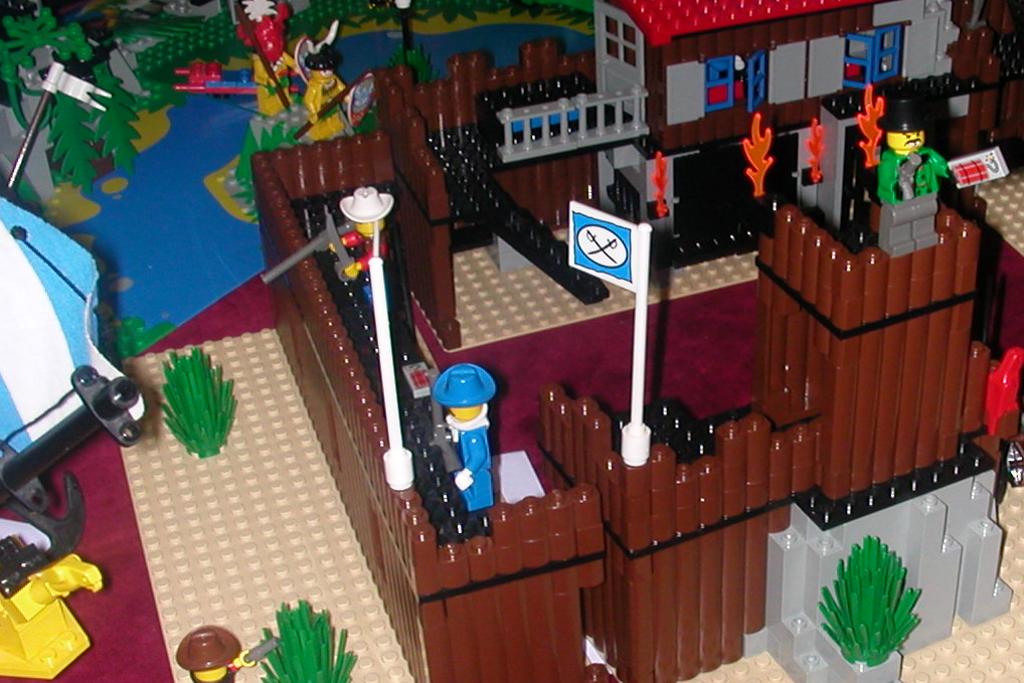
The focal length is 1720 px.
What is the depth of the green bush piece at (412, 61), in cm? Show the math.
Endpoints: (393, 52), (435, 77)
Real span: about 2.4 cm
Apparent span = sqrt((435 - 393)^2 + (77 - 52)^2) = 49 px
Depth = focal length * real span / apparent span = 1720 * 2.4 / 49 = 84.2 cm
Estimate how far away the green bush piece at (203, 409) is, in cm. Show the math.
Endpoints: (199, 348), (199, 458)
Real span: about 4.0 cm
Apparent span = 458 - 348 = 110 px
Depth = focal length * real span / apparent span = 1720 * 4.0 / 110 = 62.5 cm
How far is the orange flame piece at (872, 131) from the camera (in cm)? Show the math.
Endpoints: (871, 84), (866, 167)
Real span: about 2.5 cm
Apparent span = sqrt((871 - 866)^2 + (167 - 84)^2) = 83 px
Depth = focal length * real span / apparent span = 1720 * 2.5 / 83 = 51.8 cm
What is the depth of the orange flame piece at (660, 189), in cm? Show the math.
Endpoints: (658, 151), (661, 218)
Real span: about 2.7 cm
Apparent span = sqrt((661 - 658)^2 + (218 - 151)^2) = 67 px
Depth = focal length * real span / apparent span = 1720 * 2.7 / 67 = 69.3 cm
